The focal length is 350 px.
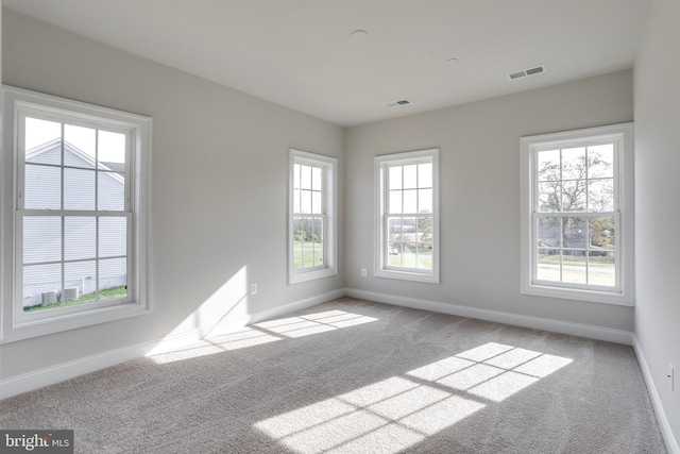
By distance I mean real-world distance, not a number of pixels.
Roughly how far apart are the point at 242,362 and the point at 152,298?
1041 millimetres

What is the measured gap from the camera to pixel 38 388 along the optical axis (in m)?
2.55

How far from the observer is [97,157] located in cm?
298

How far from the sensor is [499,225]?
4.18 meters

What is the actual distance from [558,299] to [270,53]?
391 centimetres

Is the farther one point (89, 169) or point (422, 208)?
point (422, 208)

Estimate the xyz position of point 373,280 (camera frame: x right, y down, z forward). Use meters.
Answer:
(0.52, 0.82, 5.32)

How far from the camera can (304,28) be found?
2701mm

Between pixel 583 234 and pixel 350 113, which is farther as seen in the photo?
pixel 350 113

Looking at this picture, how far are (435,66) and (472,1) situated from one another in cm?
100

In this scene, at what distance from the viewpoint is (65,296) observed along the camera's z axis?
2.80m

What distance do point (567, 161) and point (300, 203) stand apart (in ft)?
10.9

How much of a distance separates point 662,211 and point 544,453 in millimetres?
1591

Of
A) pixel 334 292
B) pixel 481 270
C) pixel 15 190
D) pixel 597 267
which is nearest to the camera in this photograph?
pixel 15 190

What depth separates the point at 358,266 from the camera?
548 centimetres

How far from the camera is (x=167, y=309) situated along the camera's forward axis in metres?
3.34

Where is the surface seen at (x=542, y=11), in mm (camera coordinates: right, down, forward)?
(1453, -1548, 2480)

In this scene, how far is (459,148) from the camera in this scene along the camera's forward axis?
4.48 metres

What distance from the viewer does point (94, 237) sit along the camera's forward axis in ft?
9.68

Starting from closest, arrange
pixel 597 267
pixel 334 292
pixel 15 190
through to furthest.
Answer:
pixel 15 190 < pixel 597 267 < pixel 334 292

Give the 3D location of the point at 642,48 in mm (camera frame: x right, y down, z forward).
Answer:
(2462, -1454, 2814)

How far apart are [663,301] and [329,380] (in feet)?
7.43

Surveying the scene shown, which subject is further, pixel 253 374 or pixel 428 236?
pixel 428 236
